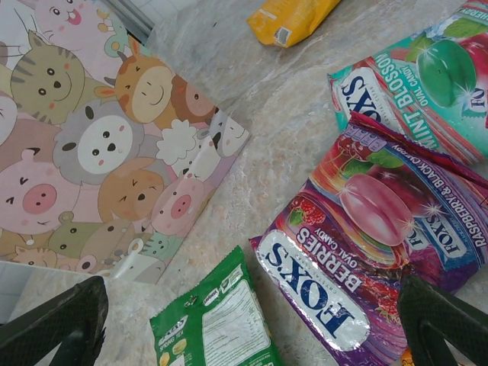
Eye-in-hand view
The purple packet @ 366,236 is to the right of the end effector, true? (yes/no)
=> Yes.
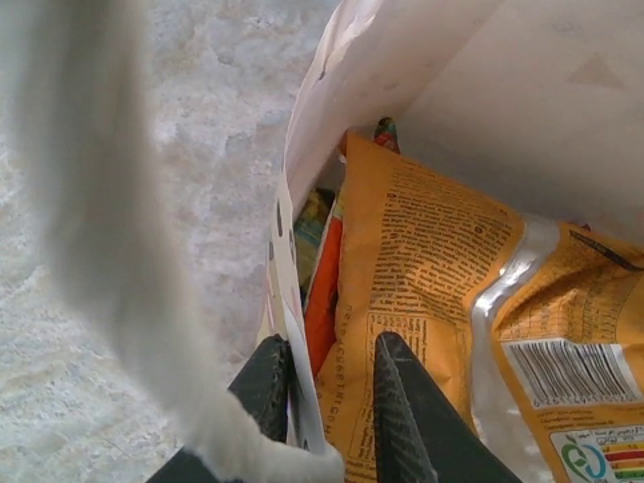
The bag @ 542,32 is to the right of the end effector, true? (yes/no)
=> Yes.
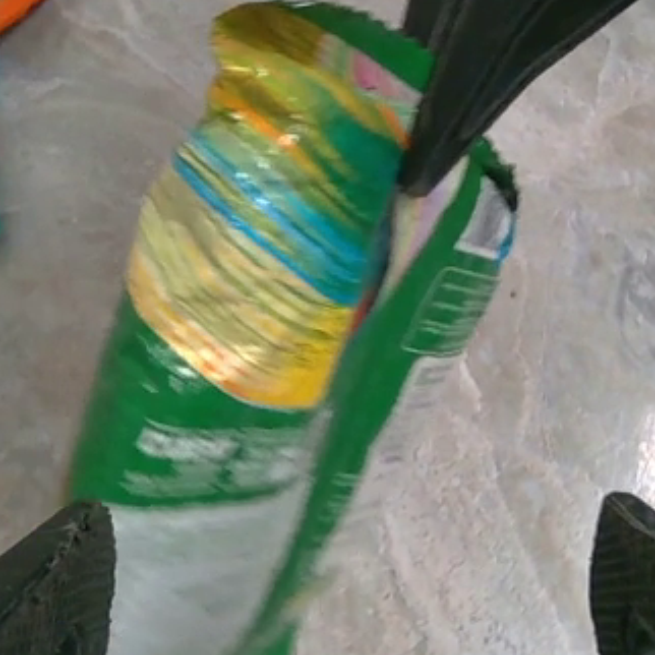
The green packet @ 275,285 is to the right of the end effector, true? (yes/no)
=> No.
